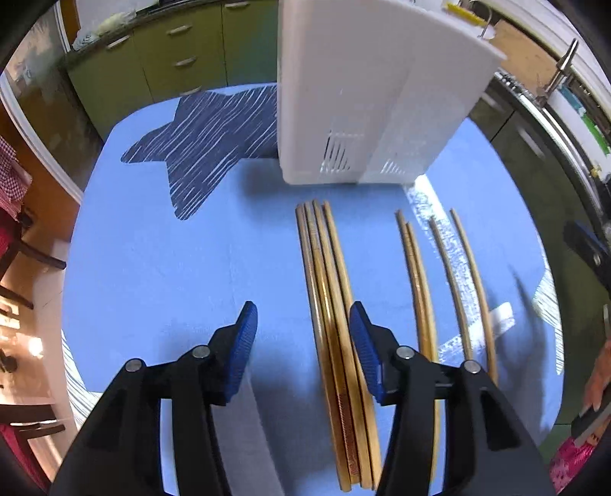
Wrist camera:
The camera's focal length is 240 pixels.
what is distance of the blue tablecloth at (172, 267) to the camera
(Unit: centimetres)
15.8
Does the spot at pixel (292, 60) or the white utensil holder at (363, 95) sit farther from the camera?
white utensil holder at (363, 95)
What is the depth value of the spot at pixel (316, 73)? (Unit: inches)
3.8
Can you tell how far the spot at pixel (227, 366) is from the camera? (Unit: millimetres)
73
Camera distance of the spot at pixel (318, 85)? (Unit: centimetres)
10.4
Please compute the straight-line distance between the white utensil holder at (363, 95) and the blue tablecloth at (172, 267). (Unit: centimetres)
17.4
